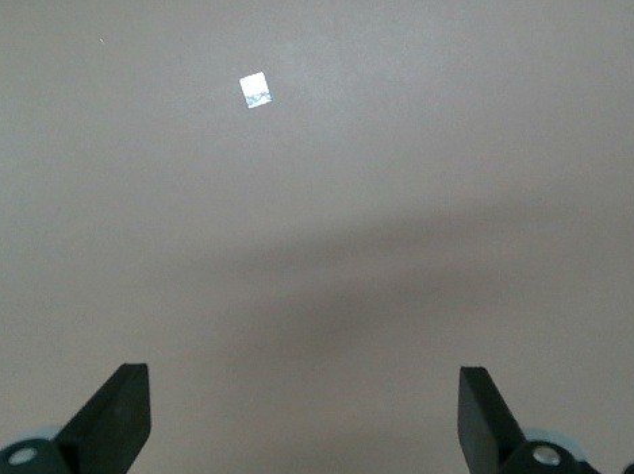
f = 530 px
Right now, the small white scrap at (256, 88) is 393 millimeters from the gripper tips.
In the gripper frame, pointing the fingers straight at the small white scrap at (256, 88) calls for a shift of 73 millimeters left and 120 millimeters up.
